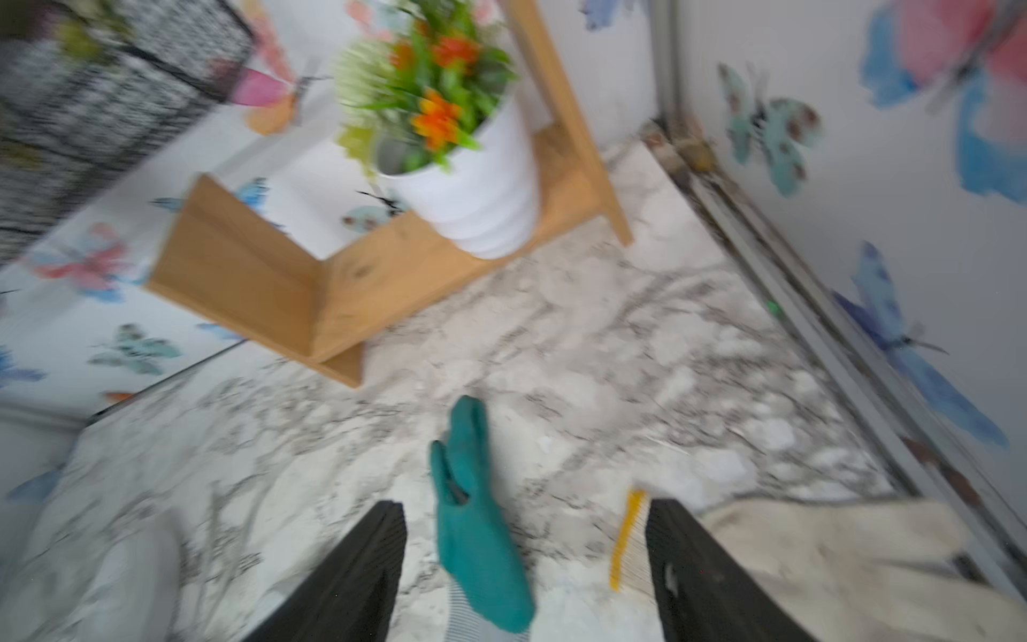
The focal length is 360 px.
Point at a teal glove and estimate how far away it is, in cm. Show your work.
Position in the image: (479, 558)
Endpoints: (437, 527), (500, 512)
Apparent span = sqrt((500 - 437)^2 + (527 - 512)^2) = 65 px
Real span ≈ 5.2 cm
Distance from the camera = focal length * real span / apparent span = 360 * 5.2 / 65 = 28.8 cm
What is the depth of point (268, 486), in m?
0.434
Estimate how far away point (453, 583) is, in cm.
30.0
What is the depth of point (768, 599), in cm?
6.5
